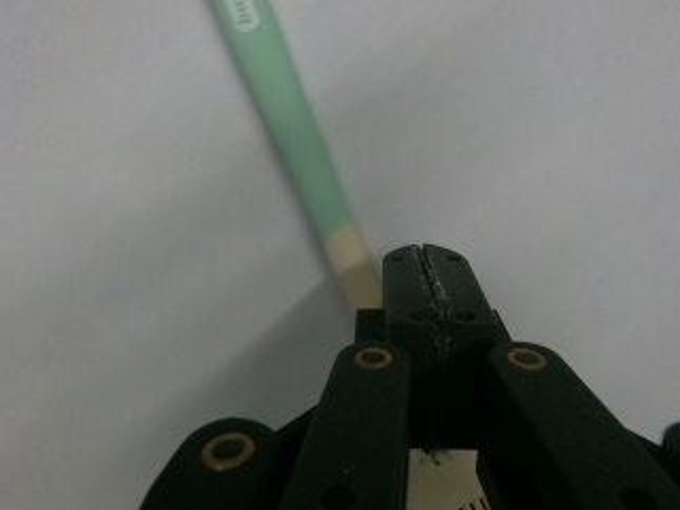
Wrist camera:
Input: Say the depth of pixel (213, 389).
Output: 12.6 cm
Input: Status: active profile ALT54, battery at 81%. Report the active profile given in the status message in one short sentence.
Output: The active profile is ALT54.
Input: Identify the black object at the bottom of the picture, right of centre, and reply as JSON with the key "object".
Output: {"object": "robot gripper"}
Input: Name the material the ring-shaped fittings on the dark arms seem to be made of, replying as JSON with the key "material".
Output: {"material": "brass-coloured metal"}
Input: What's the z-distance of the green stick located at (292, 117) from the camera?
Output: 13.8 cm
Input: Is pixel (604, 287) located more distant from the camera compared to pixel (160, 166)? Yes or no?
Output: no
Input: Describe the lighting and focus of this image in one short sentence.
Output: The lighting is dim and the image is somewhat blurry, especially in the background.
